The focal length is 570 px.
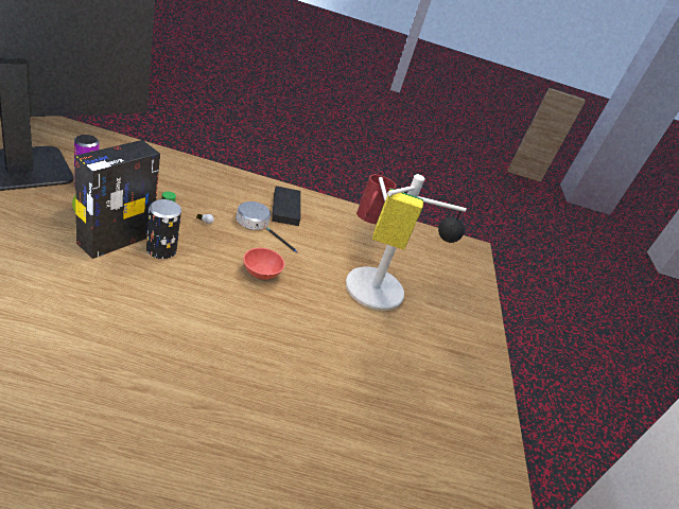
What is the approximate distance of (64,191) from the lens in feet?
4.503

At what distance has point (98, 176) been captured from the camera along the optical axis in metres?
1.108

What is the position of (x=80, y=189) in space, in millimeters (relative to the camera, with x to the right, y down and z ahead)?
(-519, -131, 1149)

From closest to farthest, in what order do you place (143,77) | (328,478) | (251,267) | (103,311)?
(328,478)
(103,311)
(251,267)
(143,77)

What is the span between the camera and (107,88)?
138.4 cm

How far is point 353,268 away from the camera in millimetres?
1434

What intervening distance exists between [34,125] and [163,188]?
0.417 metres

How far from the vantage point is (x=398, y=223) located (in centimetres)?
116.2

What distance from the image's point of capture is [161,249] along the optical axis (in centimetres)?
125.6

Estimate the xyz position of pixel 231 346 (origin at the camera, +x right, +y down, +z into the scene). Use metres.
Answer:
(-0.213, 0.182, 1.137)

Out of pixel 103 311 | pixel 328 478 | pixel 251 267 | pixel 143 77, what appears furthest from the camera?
pixel 143 77

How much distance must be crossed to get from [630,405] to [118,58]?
7.090ft

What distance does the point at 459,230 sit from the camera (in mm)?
1236

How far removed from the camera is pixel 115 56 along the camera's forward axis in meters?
1.346

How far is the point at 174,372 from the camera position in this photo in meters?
1.052

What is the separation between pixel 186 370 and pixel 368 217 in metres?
0.574

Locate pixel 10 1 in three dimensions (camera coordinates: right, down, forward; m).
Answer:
(-0.665, -0.511, 1.159)

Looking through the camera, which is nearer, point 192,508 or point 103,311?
point 192,508

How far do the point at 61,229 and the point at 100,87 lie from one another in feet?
1.189

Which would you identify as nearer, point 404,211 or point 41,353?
point 41,353

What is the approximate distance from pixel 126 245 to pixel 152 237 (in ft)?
0.269

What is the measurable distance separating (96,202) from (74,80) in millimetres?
377

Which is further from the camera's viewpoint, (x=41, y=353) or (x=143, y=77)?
(x=143, y=77)
